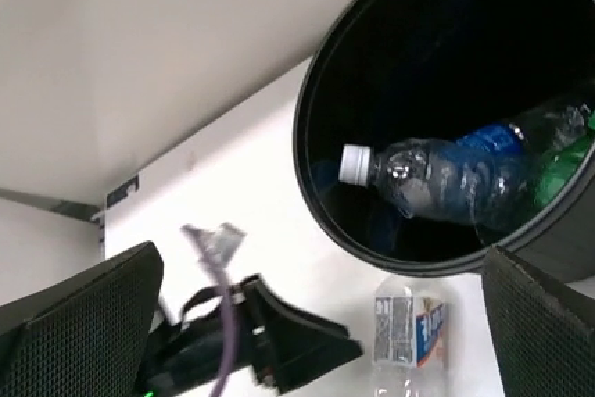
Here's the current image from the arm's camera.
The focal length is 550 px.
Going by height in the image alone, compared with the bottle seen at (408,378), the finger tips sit higher.
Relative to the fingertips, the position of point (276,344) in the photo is lower.
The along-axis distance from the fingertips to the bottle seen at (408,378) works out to 4.7 in.
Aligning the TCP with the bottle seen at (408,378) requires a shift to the right.
